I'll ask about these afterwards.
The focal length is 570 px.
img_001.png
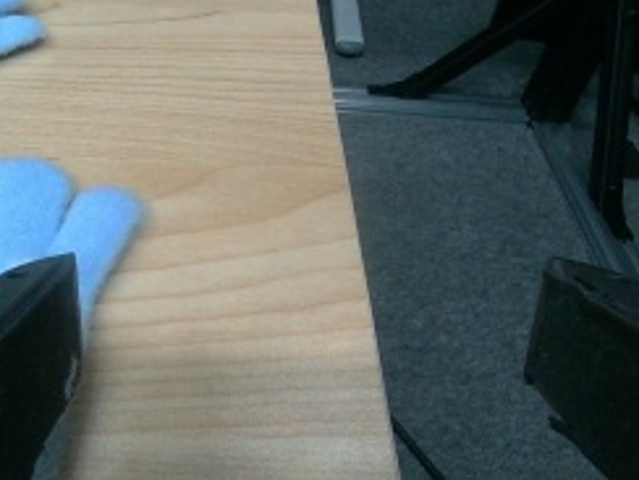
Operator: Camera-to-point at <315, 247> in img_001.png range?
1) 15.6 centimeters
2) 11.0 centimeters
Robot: 1) 15.6 centimeters
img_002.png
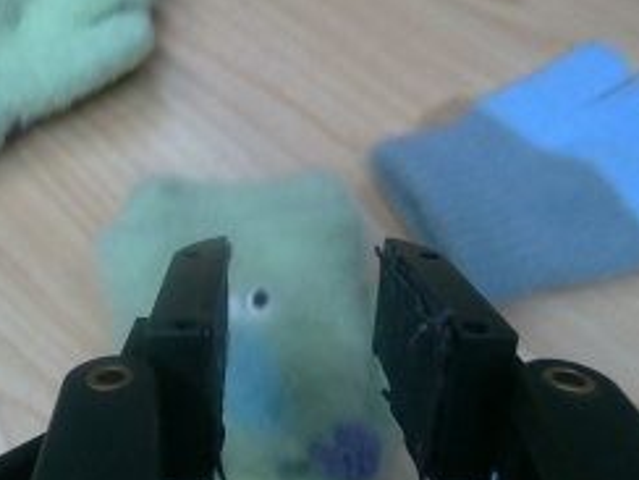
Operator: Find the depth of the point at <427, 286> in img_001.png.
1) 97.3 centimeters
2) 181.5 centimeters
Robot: 1) 97.3 centimeters
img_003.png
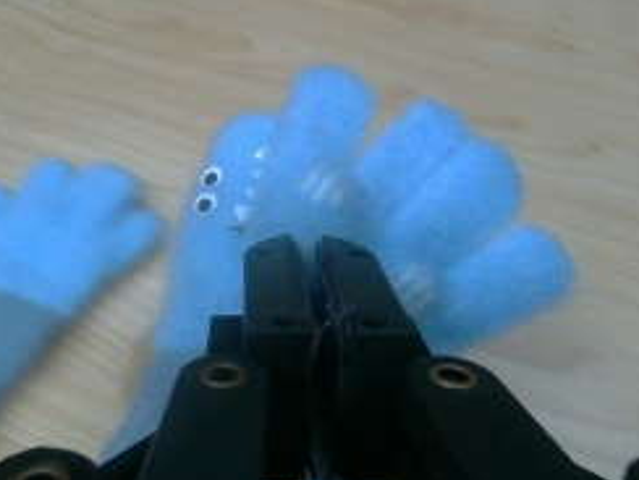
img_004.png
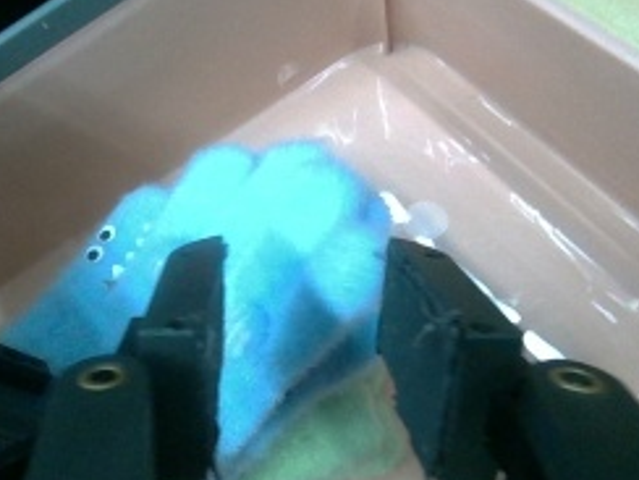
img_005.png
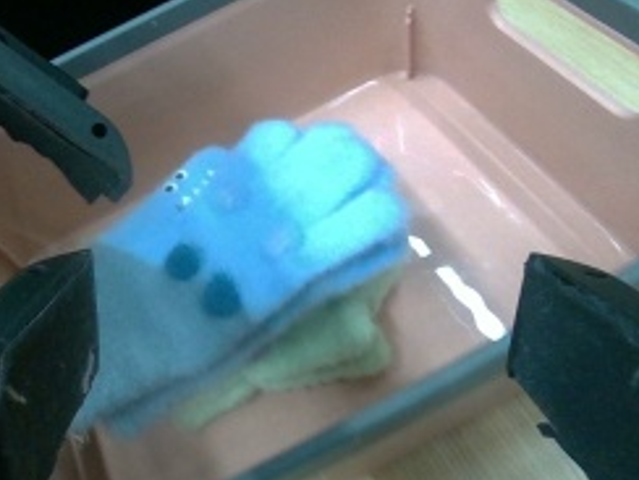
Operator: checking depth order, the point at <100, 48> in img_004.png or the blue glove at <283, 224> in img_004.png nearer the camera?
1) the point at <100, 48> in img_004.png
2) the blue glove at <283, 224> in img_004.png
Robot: 2) the blue glove at <283, 224> in img_004.png
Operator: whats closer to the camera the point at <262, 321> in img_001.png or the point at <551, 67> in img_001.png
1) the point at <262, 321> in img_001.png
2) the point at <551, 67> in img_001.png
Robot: 1) the point at <262, 321> in img_001.png
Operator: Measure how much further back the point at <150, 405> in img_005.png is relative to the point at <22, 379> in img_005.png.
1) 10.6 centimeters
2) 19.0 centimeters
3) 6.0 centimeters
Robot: 1) 10.6 centimeters
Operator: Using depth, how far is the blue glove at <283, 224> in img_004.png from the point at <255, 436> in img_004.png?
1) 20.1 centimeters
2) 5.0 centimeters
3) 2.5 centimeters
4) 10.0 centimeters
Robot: 2) 5.0 centimeters
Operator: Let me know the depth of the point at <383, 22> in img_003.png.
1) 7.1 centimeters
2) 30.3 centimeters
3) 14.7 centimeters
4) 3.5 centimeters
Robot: 2) 30.3 centimeters
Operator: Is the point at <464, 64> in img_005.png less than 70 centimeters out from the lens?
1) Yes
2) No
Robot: 1) Yes
